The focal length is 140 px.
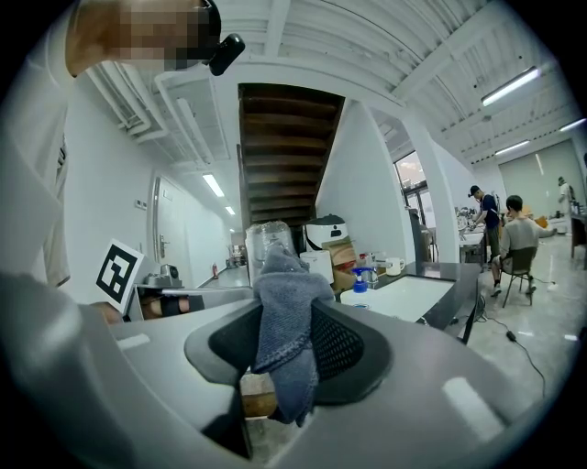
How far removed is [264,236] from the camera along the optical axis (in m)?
1.587

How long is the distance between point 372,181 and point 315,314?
1642 mm

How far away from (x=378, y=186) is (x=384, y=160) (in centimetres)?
27.3

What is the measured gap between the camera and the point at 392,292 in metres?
0.518

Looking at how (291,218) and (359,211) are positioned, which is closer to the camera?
(359,211)

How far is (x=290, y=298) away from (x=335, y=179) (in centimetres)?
213.5

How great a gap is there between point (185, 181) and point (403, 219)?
11.720 feet

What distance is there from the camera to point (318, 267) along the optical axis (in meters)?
1.264

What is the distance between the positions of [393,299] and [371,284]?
18.3cm

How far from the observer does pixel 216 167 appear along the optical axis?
2.300 metres

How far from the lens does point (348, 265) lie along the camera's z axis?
4.467ft

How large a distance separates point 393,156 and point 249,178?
21.889ft

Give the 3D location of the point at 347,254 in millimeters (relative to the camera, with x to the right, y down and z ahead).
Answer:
(602, 254, 1416)

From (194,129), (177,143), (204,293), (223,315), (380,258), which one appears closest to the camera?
(223,315)

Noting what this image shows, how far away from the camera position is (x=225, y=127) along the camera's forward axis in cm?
144.3

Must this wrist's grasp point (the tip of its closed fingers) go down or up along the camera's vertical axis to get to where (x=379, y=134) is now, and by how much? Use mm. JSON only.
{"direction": "up", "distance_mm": 1112}

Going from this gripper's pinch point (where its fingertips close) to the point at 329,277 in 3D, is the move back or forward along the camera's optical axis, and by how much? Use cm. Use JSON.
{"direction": "forward", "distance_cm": 118.1}

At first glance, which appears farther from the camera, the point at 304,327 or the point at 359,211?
the point at 359,211

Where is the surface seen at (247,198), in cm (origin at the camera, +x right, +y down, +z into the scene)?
(-72.5, -53.5, 220.7)

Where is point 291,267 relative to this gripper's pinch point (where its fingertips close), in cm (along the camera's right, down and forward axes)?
(0.7, -2.6, -0.5)

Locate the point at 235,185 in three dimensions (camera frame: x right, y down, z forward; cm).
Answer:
(-136.7, -110.8, 318.1)

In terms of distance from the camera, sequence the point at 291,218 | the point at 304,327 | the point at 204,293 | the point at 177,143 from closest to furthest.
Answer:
the point at 304,327
the point at 204,293
the point at 177,143
the point at 291,218

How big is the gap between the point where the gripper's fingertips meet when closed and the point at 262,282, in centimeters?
2.3

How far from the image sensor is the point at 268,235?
5.218 feet

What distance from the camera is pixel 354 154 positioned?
4.990 feet

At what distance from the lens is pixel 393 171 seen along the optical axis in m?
1.154

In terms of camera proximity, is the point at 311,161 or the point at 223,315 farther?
the point at 311,161
